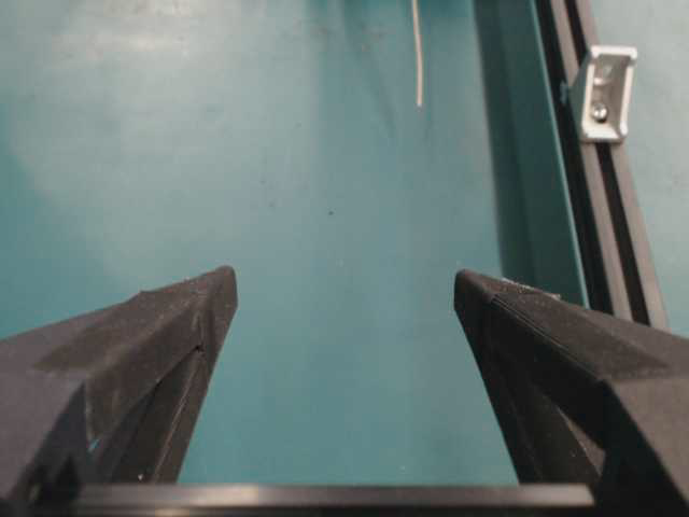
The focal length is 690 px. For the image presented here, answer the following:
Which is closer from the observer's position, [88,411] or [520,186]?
[88,411]

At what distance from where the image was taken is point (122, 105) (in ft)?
1.073

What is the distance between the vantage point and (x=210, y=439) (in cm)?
24.7

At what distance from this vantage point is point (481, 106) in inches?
13.34

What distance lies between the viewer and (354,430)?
0.251 meters

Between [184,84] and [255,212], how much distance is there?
85mm

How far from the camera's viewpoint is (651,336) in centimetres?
10.8

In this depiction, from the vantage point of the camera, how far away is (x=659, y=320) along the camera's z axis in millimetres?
238

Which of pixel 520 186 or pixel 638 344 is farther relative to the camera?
pixel 520 186

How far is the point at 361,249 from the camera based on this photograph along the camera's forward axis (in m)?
0.292

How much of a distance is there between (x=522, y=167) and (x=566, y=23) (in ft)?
0.239

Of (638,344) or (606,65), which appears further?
(606,65)

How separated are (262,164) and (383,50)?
98 millimetres

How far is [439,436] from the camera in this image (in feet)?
0.825

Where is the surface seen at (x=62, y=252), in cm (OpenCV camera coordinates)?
(-11.2, -0.1, 28.3)

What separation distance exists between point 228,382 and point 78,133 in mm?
143

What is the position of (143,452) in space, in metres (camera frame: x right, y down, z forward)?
(-0.035, 0.037, 0.126)

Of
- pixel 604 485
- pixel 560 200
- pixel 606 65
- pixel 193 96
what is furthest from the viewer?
pixel 193 96

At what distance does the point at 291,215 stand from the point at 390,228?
0.044 meters

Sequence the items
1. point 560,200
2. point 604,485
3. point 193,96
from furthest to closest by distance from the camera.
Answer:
1. point 193,96
2. point 560,200
3. point 604,485

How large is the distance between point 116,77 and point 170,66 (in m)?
0.027

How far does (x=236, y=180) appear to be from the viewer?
1.009 ft

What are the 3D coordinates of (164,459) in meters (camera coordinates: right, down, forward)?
(-0.030, 0.037, 0.123)
